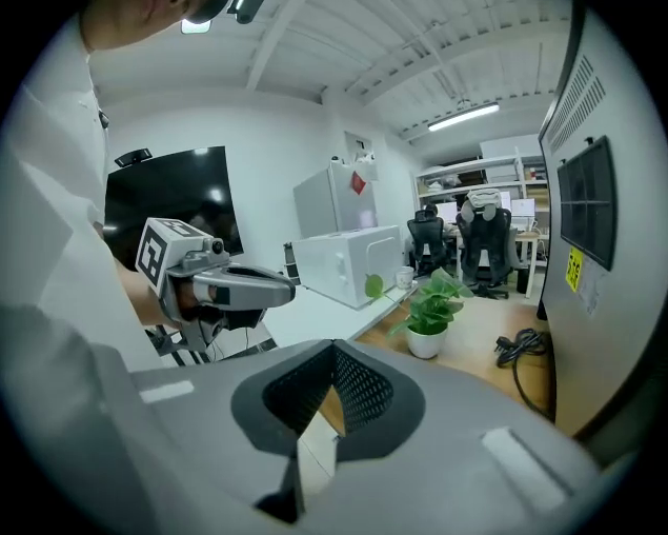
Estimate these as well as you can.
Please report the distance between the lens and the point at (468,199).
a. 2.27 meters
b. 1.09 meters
b
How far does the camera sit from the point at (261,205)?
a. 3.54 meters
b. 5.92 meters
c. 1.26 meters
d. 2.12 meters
c
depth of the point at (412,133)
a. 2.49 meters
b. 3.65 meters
a
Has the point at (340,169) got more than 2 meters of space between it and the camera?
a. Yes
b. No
b
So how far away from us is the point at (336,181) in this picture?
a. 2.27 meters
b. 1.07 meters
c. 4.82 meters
b
